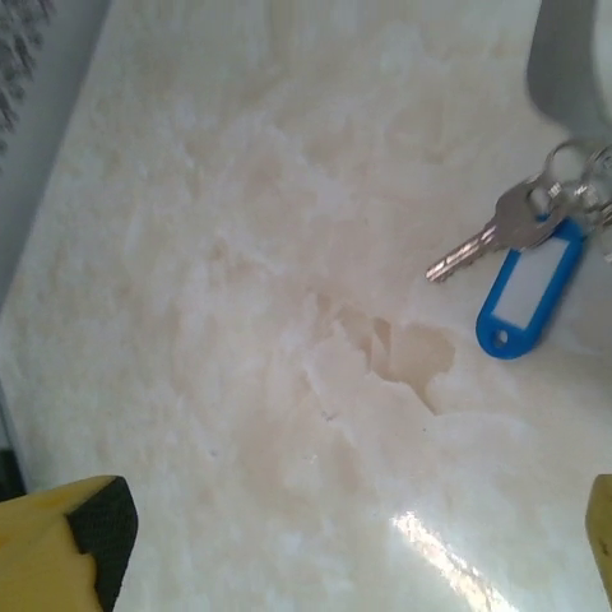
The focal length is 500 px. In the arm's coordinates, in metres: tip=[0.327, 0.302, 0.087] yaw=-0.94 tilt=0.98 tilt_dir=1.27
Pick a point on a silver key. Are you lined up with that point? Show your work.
Silver key: pixel (515, 228)
Where the gripper would land, going straight down: (530, 482)
Offset right in the picture ~ 0.004 m
Offset up in the picture ~ 0.080 m
Picture right, in the arm's axes = (cos(yaw), sin(yaw)) = (cos(-0.94), sin(-0.94)) = (0.590, -0.808)
Picture up, in the arm's axes = (-sin(yaw), cos(yaw)) = (0.808, 0.590)
Move = offset right * picture right + offset up * picture up = 0.004 * (0.590, -0.808) + 0.080 * (0.808, 0.590) = (0.067, 0.044) m
Target = tip + move = (0.327, 0.302) + (0.067, 0.044) = (0.394, 0.346) m
Distance to move = sqrt(0.067**2 + 0.044**2) = 0.080 m
Lined up (within 0.02 m)? 0.080 >= 0.02, so no
